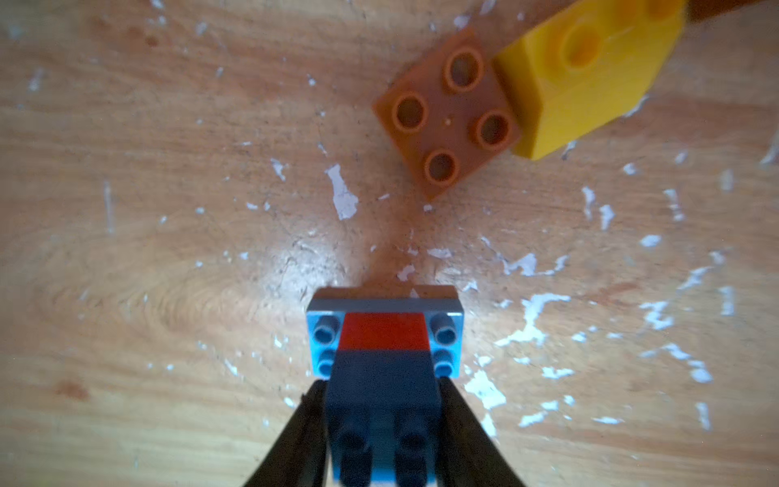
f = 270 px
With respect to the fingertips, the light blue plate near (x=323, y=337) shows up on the left side of the frame.
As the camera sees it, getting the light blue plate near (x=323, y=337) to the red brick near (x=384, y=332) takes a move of 2.4 centimetres to the right, 0.5 centimetres up and 1.1 centimetres back.
